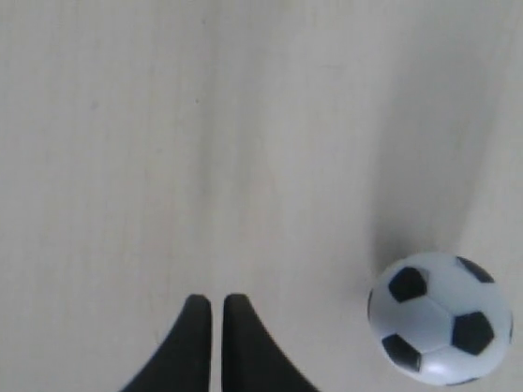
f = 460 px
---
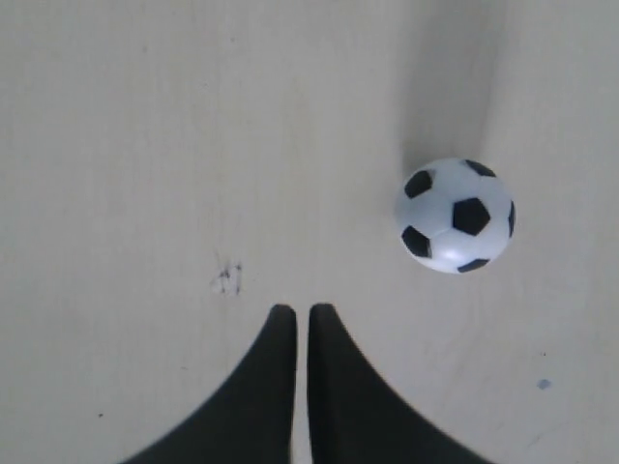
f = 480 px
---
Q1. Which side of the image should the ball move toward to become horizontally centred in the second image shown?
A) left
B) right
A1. A)

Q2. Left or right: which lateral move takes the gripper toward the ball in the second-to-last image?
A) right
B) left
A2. A)

